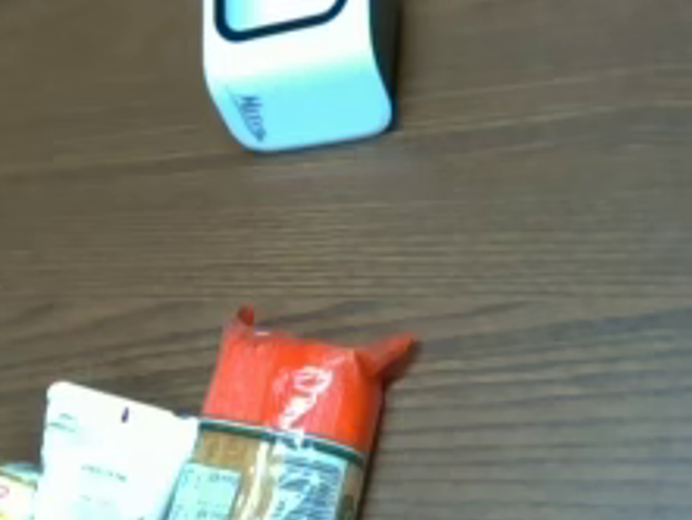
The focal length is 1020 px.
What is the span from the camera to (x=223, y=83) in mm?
519

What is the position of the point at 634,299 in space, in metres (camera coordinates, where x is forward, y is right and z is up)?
(0.442, 0.120, -0.018)

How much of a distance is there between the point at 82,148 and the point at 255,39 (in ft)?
0.53

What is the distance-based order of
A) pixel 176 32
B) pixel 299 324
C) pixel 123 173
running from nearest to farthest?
pixel 299 324
pixel 123 173
pixel 176 32

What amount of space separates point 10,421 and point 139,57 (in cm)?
24.6

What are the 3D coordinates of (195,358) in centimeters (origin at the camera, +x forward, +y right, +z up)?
(50.5, -7.6, -5.0)

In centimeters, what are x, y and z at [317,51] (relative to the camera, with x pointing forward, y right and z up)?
(49.9, -1.5, 9.9)

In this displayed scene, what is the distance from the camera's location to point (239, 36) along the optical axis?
516mm

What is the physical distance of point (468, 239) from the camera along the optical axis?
486 millimetres

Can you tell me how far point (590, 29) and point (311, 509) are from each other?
278 millimetres

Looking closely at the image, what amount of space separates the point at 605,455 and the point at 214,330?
0.661 feet

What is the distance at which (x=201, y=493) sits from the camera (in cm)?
41.7

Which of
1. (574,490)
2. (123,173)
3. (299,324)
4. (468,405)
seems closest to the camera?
(574,490)

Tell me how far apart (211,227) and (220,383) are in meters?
0.13

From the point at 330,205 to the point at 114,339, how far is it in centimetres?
13.4

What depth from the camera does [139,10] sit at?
2.179 ft

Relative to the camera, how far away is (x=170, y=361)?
0.51 metres

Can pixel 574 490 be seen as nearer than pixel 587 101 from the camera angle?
Yes

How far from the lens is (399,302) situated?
1.579 ft

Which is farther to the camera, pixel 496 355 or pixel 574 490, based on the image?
pixel 496 355

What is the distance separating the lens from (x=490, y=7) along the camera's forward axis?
1.827 ft

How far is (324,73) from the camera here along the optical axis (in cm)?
50.3
